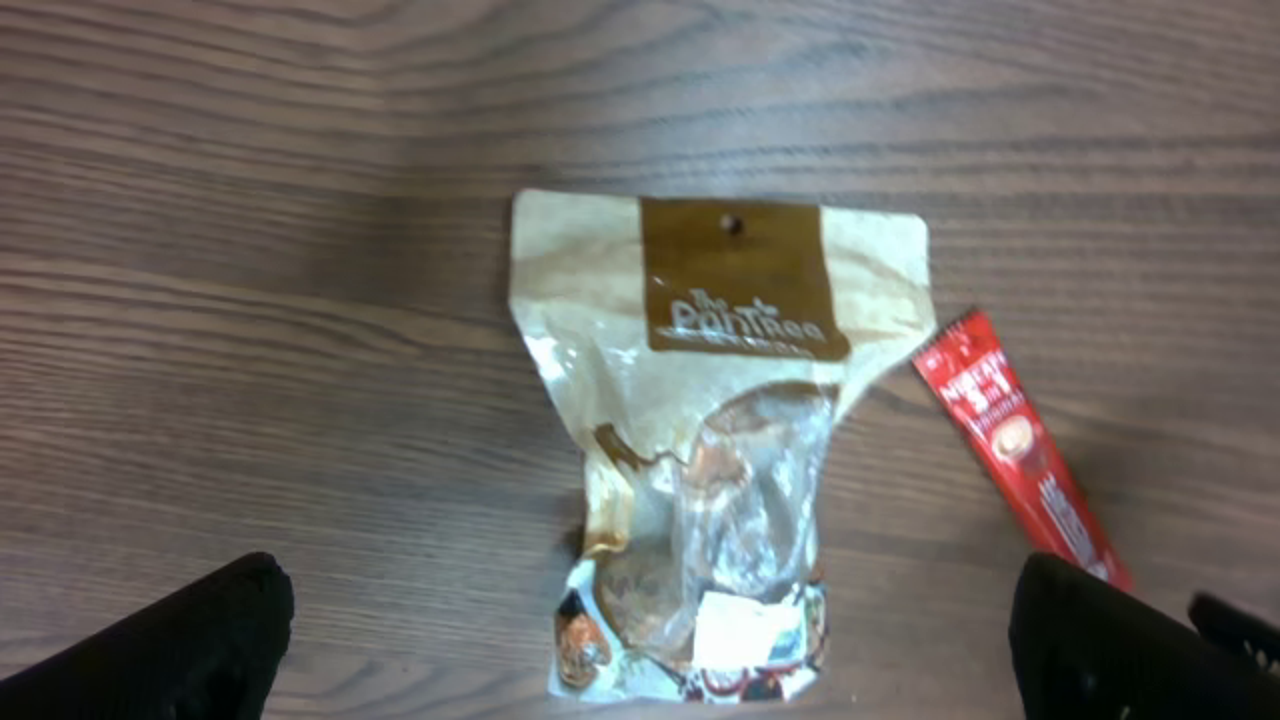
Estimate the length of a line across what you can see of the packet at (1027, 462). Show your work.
Actual span ≈ 2.9 cm
Opposite edges: (994, 480), (1055, 447)
Apparent span = √((1055 − 994)² + (480 − 447)²) = 69 px
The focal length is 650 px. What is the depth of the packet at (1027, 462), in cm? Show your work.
Depth = focal length × actual span ÷ apparent span = 650 × 2.9 ÷ 69 = 27.3 cm
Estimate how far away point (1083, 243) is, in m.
0.254
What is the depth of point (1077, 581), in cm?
8.3
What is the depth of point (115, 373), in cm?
24.5
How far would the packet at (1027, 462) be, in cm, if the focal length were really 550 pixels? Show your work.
Depth = focal length × actual span ÷ apparent span = 550 × 2.9 ÷ 69 = 23.1 cm
